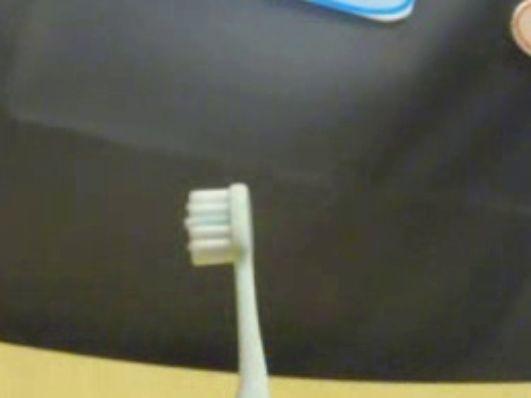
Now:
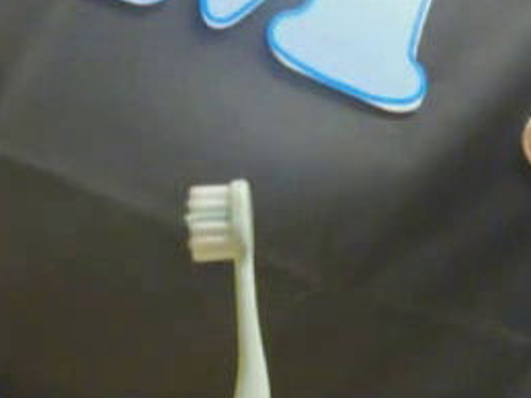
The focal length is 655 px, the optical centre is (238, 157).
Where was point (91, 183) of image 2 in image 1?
[117, 132]
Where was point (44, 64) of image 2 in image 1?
[48, 29]
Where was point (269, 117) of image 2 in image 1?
[272, 43]
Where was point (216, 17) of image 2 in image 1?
out of view
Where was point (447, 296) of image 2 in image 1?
[459, 186]
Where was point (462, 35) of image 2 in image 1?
out of view
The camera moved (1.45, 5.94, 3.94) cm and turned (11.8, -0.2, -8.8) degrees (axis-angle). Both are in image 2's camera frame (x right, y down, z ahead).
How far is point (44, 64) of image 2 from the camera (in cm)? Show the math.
Match in image 1: (48, 29)
Lens distortion: too large to triangulate
Depth ≈ 60.4 cm
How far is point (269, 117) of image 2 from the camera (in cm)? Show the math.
Match in image 1: (272, 43)
Lens distortion: too large to triangulate
Depth ≈ 65.9 cm
